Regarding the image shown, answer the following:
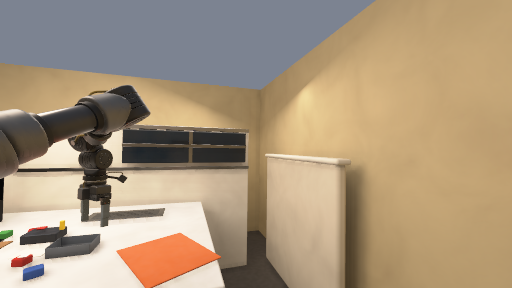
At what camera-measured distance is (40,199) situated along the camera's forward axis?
1.809 metres

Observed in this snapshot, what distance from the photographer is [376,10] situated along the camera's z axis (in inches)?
52.72

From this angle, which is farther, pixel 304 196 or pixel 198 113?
pixel 198 113

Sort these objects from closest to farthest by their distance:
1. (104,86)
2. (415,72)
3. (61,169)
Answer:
(415,72), (61,169), (104,86)

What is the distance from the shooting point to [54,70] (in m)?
2.607

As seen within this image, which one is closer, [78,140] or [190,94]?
[78,140]

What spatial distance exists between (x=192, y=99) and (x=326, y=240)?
2.504 meters

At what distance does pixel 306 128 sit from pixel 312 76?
485mm

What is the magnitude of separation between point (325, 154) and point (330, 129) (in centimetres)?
21.3

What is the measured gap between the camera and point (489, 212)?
32.46 inches

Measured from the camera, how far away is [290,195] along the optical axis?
1.950 metres

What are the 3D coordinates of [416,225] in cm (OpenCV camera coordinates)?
(80.3, 40.8, 108.3)

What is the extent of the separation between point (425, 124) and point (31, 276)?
182.5cm

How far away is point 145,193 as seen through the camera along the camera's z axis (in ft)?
6.735

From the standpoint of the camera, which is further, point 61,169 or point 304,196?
point 61,169

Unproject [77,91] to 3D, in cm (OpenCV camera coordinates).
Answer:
(-220.7, -64.9, 267.5)

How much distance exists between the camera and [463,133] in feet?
2.975

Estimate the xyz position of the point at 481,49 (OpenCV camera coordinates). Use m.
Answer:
(0.893, -0.374, 0.856)

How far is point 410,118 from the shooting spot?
1.122m

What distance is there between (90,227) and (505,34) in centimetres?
228.9

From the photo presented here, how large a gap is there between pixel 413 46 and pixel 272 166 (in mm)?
1589

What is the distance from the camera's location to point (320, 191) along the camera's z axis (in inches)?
59.82

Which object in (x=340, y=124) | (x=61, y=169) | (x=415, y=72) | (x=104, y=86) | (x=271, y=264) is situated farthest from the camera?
(x=104, y=86)
